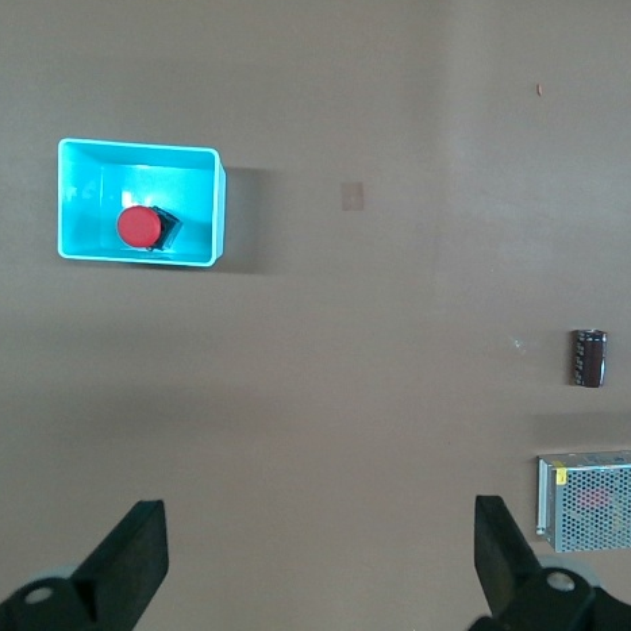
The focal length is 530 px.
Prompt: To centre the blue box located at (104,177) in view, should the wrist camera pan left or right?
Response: Left.

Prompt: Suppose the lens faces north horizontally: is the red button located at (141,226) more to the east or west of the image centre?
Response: West.

